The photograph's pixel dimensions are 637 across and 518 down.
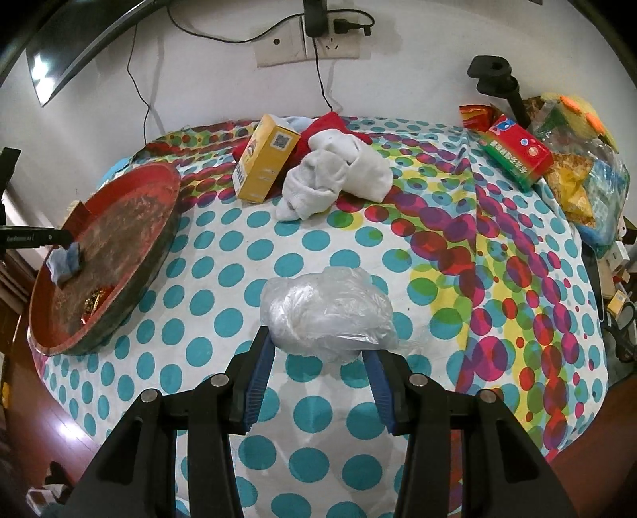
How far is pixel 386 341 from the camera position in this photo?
99 mm

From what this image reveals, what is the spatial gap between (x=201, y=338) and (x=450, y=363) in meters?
0.18

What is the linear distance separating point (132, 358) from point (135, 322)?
3.7 cm

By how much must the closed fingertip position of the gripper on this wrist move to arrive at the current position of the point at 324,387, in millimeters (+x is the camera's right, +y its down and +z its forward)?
(3, 38, 16)

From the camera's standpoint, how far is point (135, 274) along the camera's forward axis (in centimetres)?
17.4

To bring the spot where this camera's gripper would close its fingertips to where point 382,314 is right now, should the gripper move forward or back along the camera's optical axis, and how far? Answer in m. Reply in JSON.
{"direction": "back", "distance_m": 0.030}

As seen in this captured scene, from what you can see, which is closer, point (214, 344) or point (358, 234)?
point (214, 344)

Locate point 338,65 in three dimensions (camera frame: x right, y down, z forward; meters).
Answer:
(0.034, -0.339, 0.298)

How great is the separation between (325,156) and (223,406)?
0.618 ft

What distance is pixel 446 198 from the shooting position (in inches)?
9.19

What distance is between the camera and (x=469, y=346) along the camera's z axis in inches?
5.74

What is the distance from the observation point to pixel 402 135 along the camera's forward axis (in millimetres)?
326

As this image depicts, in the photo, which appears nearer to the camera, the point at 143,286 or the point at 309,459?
the point at 309,459

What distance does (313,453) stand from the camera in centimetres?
12.0

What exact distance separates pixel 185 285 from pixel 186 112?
15.58 inches

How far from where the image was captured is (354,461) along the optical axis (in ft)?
0.38

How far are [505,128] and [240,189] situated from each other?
37.9cm

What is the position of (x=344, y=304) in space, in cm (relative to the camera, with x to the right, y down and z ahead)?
(1.1, 1.4, 10.0)

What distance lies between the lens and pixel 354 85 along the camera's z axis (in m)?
0.33

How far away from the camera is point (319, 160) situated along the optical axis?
0.18 metres

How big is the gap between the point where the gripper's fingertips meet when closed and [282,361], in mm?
46

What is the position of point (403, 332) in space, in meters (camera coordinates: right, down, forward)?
(0.060, 0.043, 0.160)

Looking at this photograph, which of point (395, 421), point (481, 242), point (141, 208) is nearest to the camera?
point (395, 421)

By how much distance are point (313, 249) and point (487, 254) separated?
16.1cm

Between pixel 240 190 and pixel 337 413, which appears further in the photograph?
pixel 240 190

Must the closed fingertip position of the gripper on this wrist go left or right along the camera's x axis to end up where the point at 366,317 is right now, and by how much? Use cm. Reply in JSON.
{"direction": "right", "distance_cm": 1.9}

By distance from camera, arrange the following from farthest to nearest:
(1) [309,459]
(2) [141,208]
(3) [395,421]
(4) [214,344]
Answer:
(2) [141,208]
(4) [214,344]
(1) [309,459]
(3) [395,421]
